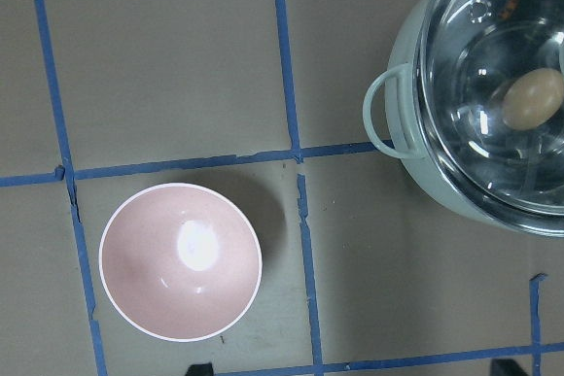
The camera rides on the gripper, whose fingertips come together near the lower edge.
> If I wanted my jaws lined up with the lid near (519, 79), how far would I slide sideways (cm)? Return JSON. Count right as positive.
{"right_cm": 16.8}
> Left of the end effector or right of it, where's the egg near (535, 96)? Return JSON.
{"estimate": "right"}
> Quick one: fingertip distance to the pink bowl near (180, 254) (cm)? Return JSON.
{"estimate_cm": 34.4}
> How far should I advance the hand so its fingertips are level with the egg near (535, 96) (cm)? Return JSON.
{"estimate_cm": 24.0}
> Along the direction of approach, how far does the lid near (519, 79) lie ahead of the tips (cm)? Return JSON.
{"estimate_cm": 25.9}
